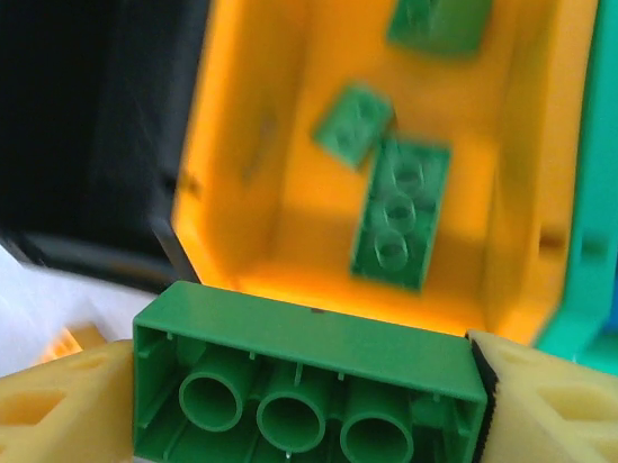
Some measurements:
Does dragging the black bin at <83, 92> rightward take it away from the middle of the image?
Answer:
No
To shove the green bin at <611, 92> toward the middle of the image, which side of it do you press on, left or right?
Answer:
Right
If the arm reached for the image centre instead of the black bin at <83, 92>, which way would it be off from the black bin at <83, 92>, right or left?
Answer:
Right
If you read the photo like a line of Hebrew text, does the green bin at <611, 92> come after or before the middle?
Answer:
Before
With scissors working up from the picture's bottom, which of the long green lego at <307, 341> or the small green lego at <352, 125> do they reach first?
Answer:
The long green lego
If the image were spun a whole turn in its own plane, would the long green lego at <307, 341> lie to the right or left of the flat green lego at <400, 214>?
Answer:
Left
